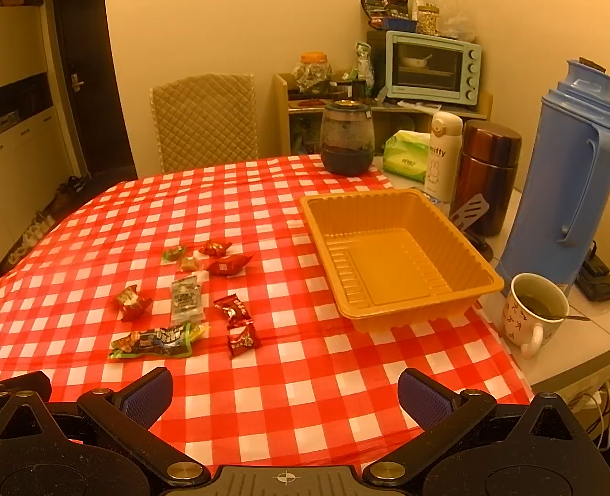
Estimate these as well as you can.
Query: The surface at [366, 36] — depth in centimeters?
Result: 136
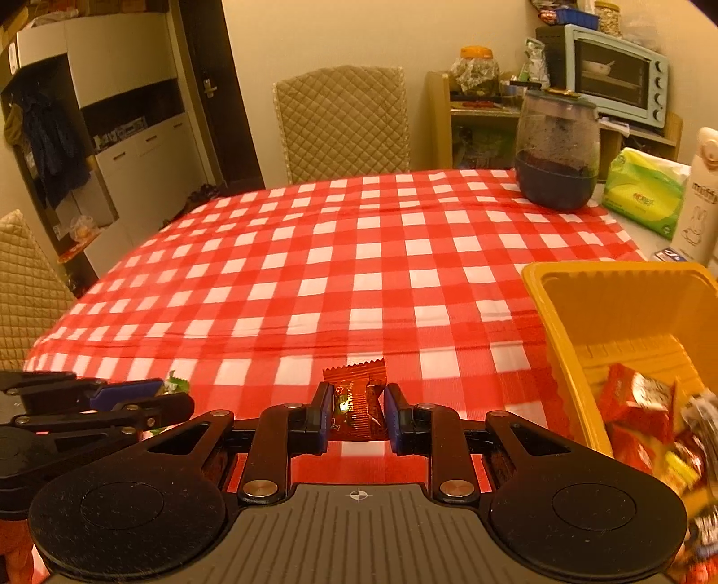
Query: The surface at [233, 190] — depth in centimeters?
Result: 282
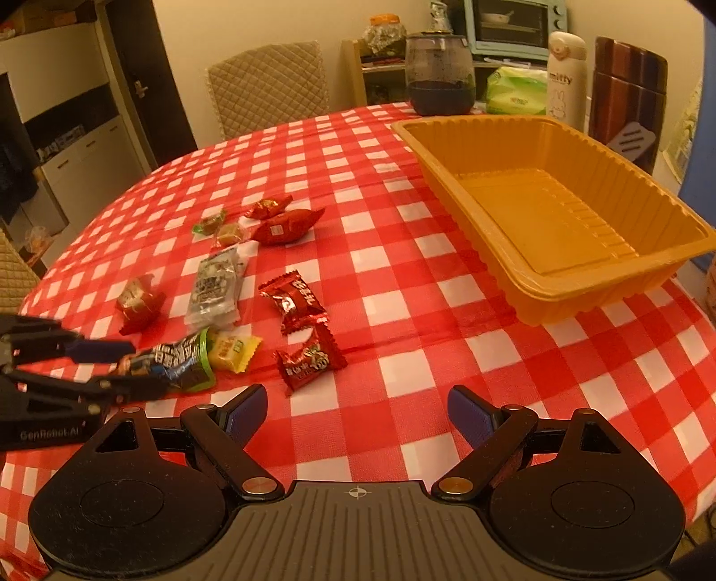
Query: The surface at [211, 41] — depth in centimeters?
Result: 95
